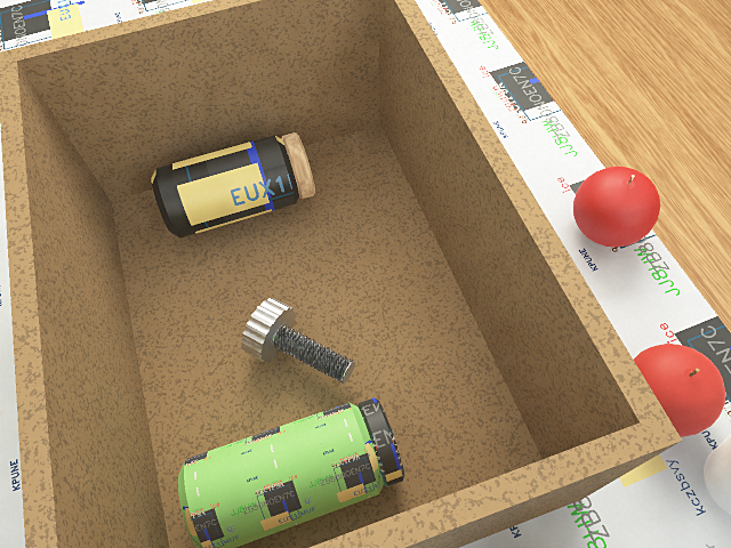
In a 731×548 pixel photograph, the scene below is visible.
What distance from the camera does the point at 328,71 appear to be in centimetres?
53.1

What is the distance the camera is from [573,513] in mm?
428

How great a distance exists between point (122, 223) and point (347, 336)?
24.1 centimetres

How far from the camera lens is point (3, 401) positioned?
1.583ft

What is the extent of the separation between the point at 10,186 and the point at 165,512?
9.66 inches

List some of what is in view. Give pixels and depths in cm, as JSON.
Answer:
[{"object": "jar", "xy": [232, 184], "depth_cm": 50.7}, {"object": "bolt", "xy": [279, 335], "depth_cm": 46.5}]

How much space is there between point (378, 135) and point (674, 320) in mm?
318

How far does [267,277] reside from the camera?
527 millimetres

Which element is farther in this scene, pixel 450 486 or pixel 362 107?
pixel 362 107

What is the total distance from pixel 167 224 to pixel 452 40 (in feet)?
1.243

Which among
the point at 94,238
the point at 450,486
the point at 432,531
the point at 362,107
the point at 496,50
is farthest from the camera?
the point at 496,50

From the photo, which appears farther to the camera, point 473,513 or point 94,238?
point 94,238

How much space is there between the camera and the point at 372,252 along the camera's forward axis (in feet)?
1.759

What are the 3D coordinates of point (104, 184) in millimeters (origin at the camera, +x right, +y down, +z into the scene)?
(-239, -82, 554)

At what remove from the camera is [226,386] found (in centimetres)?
47.9

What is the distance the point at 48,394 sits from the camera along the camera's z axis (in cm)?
31.0

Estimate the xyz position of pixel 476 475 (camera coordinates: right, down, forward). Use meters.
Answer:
(0.081, 0.147, 0.440)

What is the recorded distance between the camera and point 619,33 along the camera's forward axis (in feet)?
6.684
